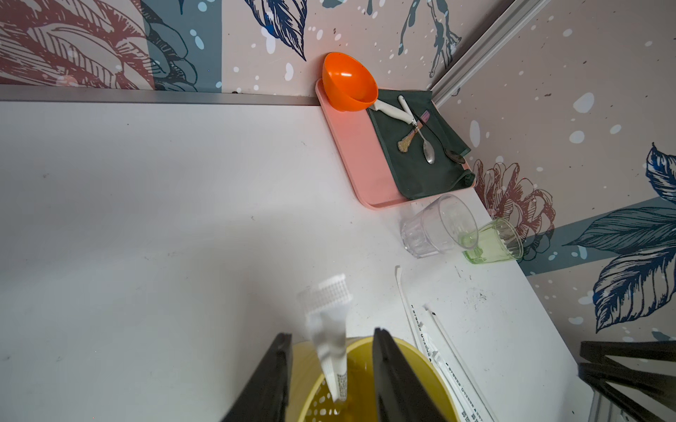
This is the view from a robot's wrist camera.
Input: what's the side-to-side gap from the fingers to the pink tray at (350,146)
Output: Looks like 3.2 centimetres to the right.
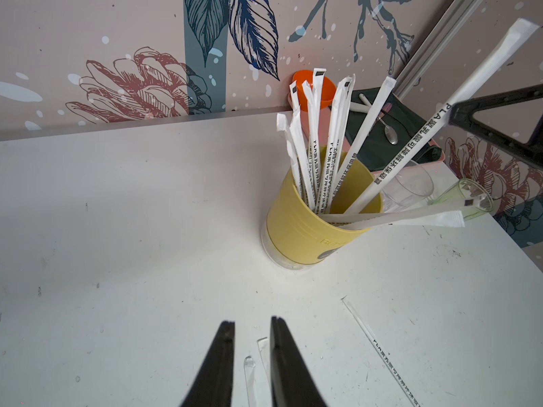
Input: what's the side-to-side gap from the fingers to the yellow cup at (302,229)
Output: Looks like 5.6 centimetres to the right.
